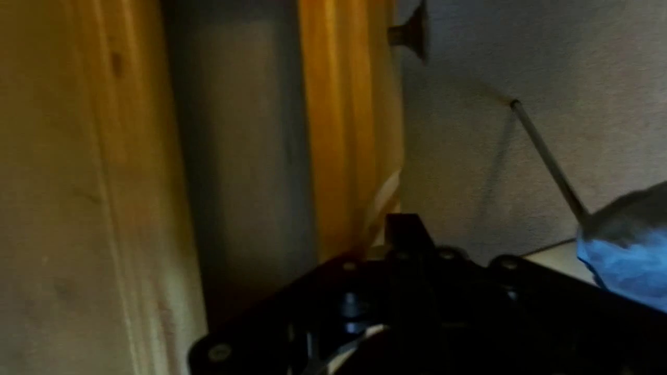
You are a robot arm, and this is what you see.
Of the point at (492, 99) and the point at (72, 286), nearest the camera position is the point at (72, 286).
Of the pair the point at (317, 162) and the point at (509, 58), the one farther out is the point at (509, 58).
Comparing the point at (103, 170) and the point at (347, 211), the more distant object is the point at (347, 211).
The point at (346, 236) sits 140 millimetres from the camera.
